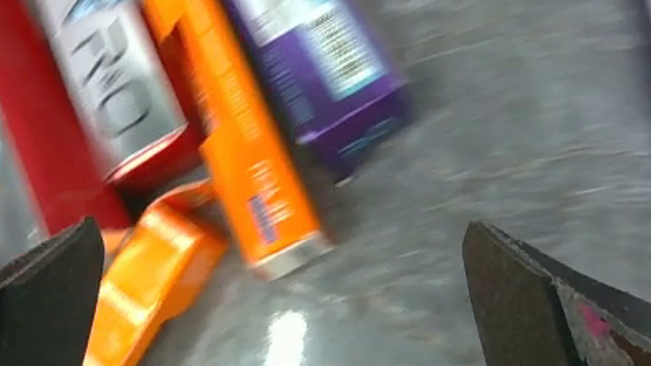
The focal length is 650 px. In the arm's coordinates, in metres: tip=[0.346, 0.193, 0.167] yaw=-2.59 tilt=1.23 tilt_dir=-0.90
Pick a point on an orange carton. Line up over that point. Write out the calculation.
Orange carton: at (280, 237)
Going straight down, the gripper lands at: (395, 305)
Offset right in the image ≈ -0.040 m
Offset up in the image ≈ 0.026 m
Image right, in the arm's axes = (cos(yaw), sin(yaw)) = (cos(-2.59), sin(-2.59)) = (-0.852, -0.524)
Image up, in the arm's axes = (-sin(yaw), cos(yaw)) = (0.524, -0.852)
Move = offset right × image right + offset up × image up = -0.040 × (-0.852, -0.524) + 0.026 × (0.524, -0.852) = (0.048, -0.001) m
Goal = tip + move = (0.346, 0.193) + (0.048, -0.001) = (0.394, 0.192) m
Distance to move = √(0.048² + (-0.001)²) = 0.048 m
Lined up already (within 0.02 m)? 0.048 ≥ 0.02, so no
